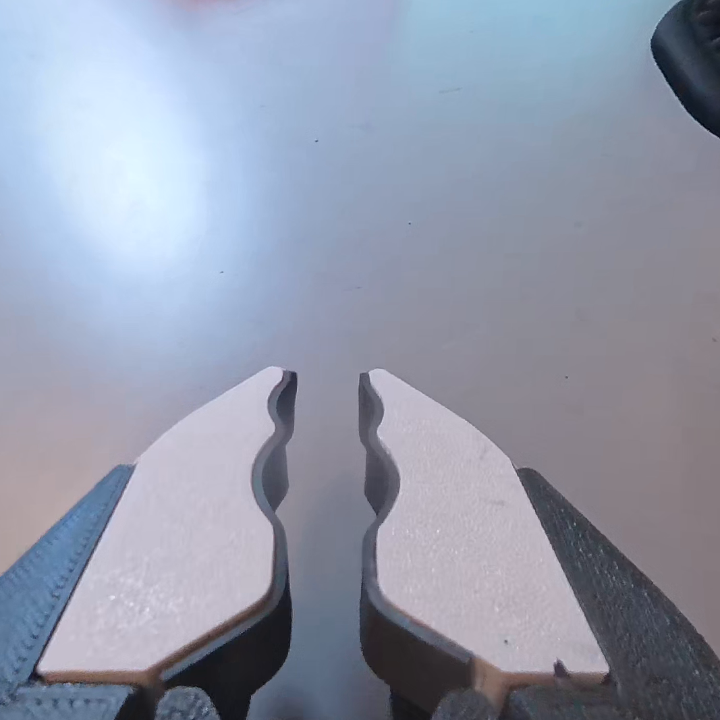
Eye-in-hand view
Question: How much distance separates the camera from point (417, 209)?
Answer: It's about 24.4 cm away.

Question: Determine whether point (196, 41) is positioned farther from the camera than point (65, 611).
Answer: yes

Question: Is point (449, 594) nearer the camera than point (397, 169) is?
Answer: yes

